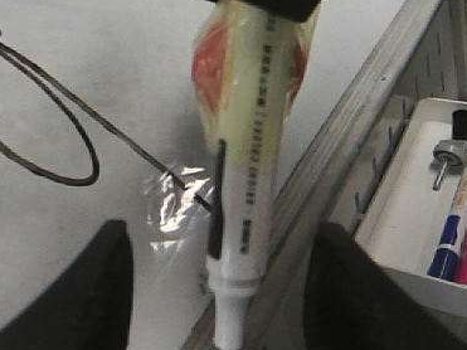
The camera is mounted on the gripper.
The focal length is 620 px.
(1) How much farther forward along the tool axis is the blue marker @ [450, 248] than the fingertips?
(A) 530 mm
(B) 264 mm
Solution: B
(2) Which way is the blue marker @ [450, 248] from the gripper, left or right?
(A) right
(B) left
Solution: A
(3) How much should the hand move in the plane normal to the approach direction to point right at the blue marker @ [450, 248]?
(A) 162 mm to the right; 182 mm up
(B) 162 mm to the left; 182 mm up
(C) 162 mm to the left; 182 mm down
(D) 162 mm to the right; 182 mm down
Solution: D
